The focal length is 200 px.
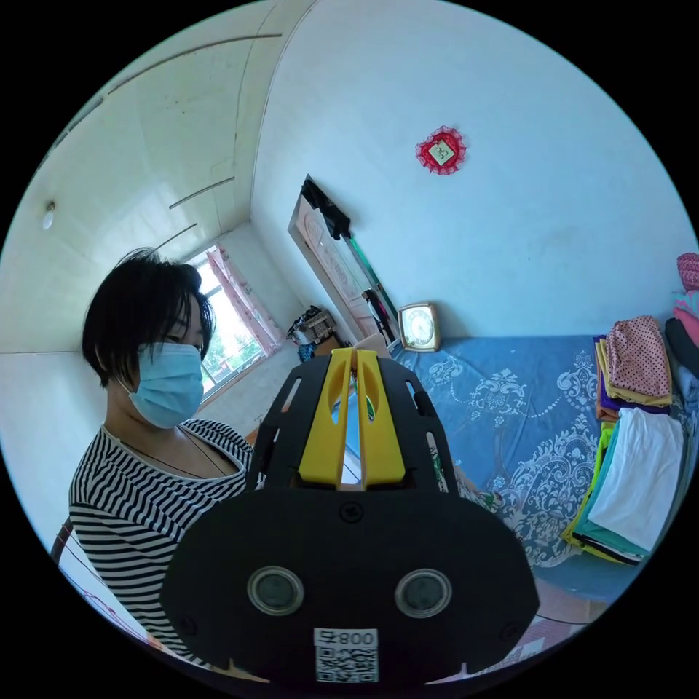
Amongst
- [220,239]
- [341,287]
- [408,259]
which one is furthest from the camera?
[220,239]

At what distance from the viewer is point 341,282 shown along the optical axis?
9.687ft

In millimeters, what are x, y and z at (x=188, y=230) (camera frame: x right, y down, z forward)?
(-3246, -2498, 2812)

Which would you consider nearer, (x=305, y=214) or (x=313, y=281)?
(x=305, y=214)

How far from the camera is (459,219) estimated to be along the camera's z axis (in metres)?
1.114

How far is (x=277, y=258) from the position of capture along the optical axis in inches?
159.13

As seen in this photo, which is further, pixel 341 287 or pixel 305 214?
pixel 341 287

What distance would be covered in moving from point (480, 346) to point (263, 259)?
4592 millimetres

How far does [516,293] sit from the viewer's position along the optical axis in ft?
3.608

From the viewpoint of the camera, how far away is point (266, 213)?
10.288ft

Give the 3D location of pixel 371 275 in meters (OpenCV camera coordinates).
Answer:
(0.222, -0.929, 2.237)

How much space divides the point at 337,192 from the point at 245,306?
10.808 ft

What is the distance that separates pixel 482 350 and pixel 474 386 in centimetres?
40.0

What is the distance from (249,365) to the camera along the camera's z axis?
13.759ft

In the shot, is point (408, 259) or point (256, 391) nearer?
point (408, 259)

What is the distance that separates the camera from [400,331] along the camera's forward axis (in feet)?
7.629

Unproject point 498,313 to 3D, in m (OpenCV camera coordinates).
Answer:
(1.118, -0.329, 1.314)

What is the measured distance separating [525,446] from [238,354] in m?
4.837

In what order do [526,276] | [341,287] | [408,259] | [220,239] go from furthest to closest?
[220,239]
[341,287]
[408,259]
[526,276]

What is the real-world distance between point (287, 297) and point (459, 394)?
4127mm

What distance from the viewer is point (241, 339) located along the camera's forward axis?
13.677 ft

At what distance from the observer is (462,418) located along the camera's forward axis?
1048 millimetres

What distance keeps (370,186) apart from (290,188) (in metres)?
1.487
